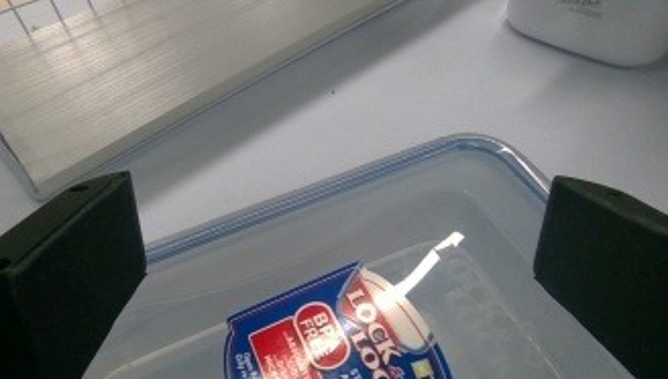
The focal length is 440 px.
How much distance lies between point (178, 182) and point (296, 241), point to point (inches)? About 3.1 inches apart.
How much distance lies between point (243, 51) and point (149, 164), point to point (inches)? About 4.0 inches apart.
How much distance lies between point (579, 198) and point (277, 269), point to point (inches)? About 5.7 inches apart.
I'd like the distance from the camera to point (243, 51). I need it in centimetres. 29.6 centimetres, roughly.
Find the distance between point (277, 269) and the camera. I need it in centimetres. 20.8 centimetres.
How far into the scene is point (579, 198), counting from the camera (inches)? The depth is 3.6 inches.
